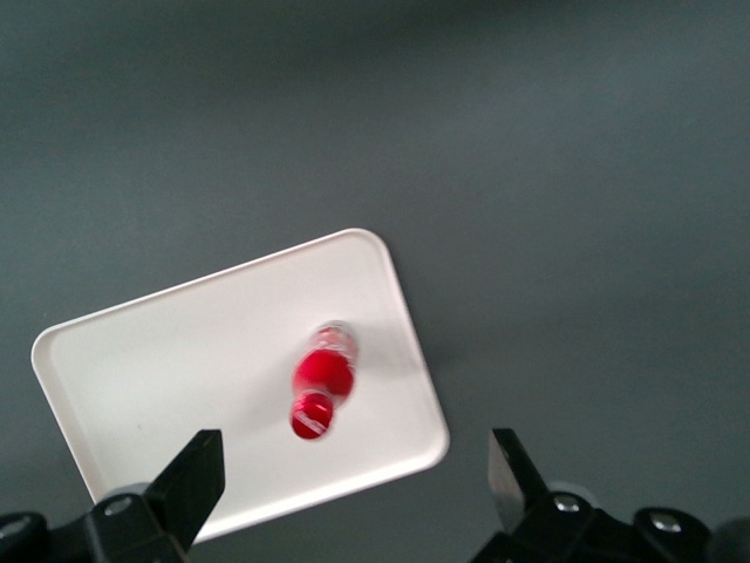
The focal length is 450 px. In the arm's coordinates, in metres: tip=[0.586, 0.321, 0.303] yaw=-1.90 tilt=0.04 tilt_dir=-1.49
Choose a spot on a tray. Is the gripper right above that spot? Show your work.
Tray: pixel (142, 353)
Where the gripper would land: (360, 300)
Gap right in the picture: about -0.229 m
Gap up in the picture: about -0.052 m
Picture right, in the arm's axes = (cos(yaw), sin(yaw)) = (cos(-1.90), sin(-1.90)) = (-0.323, -0.946)
Picture up, in the arm's axes = (-sin(yaw), cos(yaw)) = (0.946, -0.323)
Move = gap right * picture right + gap up * picture up = -0.229 * (-0.323, -0.946) + (-0.052) * (0.946, -0.323) = (0.025, 0.233) m
Goal = tip + move = (0.586, 0.321) + (0.025, 0.233) = (0.611, 0.554) m
Length of the move = sqrt(0.025^2 + 0.233^2) = 0.234 m
Lined up (within 0.02 m)? 0.234 >= 0.02, so no
